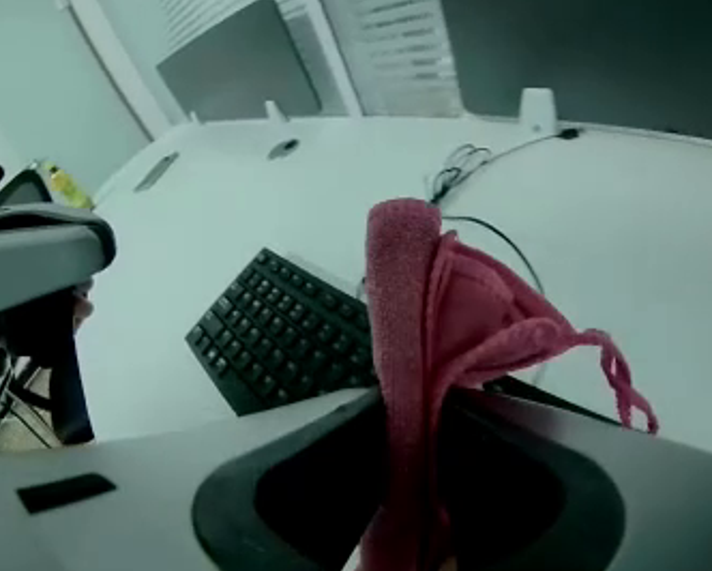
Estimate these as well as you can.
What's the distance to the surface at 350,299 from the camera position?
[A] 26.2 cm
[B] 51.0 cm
A
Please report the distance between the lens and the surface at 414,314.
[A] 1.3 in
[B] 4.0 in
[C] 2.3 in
B
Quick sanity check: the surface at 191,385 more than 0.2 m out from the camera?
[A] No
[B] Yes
B
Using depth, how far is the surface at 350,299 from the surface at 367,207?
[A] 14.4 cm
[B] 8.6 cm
A
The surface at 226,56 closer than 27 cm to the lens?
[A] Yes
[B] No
B
